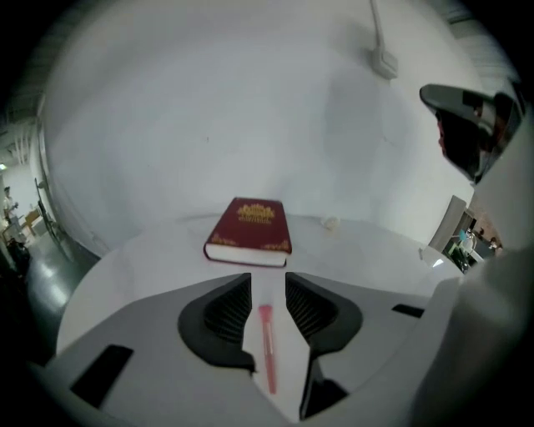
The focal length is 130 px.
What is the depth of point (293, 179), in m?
0.37
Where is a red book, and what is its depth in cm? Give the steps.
Position in the image: (248, 232)
Edges: (214, 228), (288, 235)
Apparent span = sqrt((288 - 214)**2 + (235 - 228)**2) = 74 px
Actual span ~ 15.3 cm
Depth = focal length * actual span / apparent span = 130 * 15.3 / 74 = 26.9 cm
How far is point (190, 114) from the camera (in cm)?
27.1
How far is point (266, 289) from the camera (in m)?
0.19
